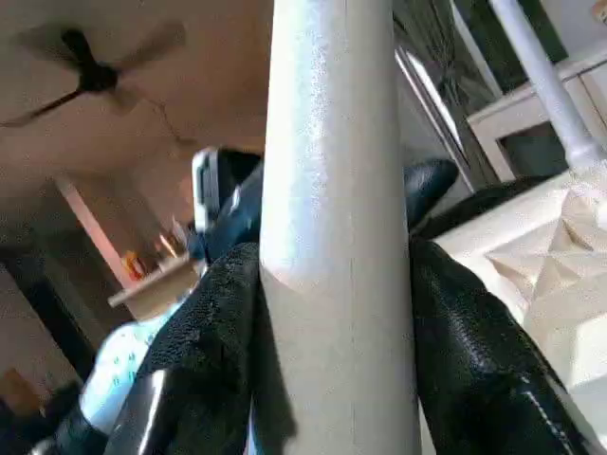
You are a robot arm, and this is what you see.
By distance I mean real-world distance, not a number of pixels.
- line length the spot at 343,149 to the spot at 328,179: 9 millimeters
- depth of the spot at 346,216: 88 millimeters
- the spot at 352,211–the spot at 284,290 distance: 24 millimeters
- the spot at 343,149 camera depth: 92 millimeters
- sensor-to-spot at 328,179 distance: 90 millimeters
